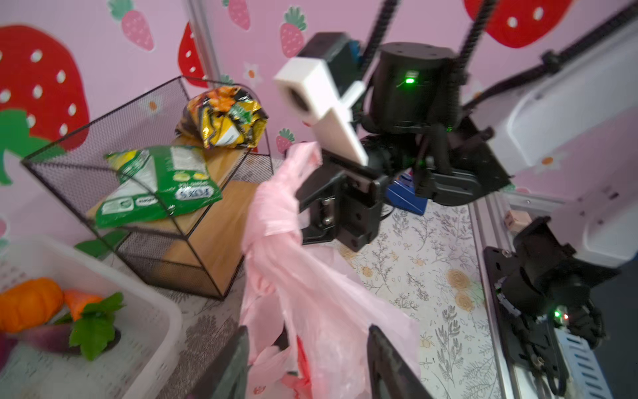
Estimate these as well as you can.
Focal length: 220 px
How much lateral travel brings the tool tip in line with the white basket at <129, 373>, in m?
left 0.251
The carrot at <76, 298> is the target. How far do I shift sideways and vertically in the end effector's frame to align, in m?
left 0.349 and down 0.175
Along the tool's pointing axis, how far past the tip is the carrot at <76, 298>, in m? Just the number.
0.188
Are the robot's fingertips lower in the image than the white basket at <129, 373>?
no
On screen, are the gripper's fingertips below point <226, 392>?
no
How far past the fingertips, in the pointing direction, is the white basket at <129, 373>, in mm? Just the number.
125
